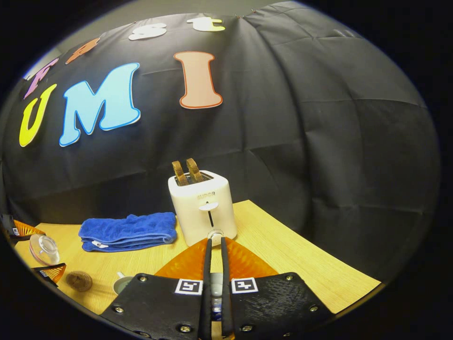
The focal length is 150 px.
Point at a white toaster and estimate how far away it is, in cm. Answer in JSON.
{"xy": [202, 201], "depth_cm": 28.4}
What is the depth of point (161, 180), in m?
0.49
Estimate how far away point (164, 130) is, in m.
0.47
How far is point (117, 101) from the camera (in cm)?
37.7
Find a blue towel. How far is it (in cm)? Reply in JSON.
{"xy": [135, 233], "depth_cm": 35.2}
